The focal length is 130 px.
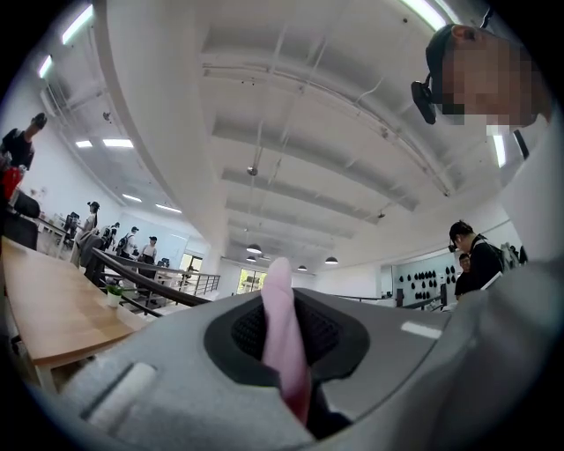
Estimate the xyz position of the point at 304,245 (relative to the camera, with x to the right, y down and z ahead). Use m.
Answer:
(1.297, 1.232, 7.332)

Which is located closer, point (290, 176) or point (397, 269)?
point (290, 176)

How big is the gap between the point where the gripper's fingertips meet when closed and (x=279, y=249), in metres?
8.099

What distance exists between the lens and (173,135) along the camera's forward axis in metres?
1.362

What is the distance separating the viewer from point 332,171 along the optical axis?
9.008 ft

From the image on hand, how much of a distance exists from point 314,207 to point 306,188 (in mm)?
1027

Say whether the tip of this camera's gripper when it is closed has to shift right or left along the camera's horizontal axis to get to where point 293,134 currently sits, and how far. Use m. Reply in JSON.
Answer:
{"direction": "right", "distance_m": 0.220}

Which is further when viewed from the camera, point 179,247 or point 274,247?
point 274,247

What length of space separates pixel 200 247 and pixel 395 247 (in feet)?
25.925

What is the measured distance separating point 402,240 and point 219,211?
6.740 metres

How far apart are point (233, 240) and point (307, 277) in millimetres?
5256

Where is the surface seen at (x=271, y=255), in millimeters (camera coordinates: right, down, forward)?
(-590, 2027, 8119)

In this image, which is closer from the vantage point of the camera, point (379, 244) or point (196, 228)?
point (196, 228)

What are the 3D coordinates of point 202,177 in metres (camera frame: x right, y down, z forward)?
(-1.882, -1.097, 2.806)

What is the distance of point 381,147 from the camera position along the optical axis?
2.099 m

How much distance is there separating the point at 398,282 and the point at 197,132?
8.739 metres

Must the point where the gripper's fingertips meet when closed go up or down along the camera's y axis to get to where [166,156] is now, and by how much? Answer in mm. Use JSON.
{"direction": "up", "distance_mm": 1009}

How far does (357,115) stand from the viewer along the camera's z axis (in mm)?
1568

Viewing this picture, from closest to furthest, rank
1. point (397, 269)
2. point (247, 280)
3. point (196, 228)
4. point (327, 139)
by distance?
point (327, 139)
point (196, 228)
point (397, 269)
point (247, 280)

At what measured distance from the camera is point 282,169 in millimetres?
3306

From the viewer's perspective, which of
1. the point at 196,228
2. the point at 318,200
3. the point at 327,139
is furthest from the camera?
the point at 318,200

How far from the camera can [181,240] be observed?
5.121 m

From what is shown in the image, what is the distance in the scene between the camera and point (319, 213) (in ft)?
16.289

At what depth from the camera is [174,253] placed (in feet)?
15.834

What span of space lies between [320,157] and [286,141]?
2.691 ft

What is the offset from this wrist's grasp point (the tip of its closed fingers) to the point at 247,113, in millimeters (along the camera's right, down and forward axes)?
(-633, -2080, 1877)

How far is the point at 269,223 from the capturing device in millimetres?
6007
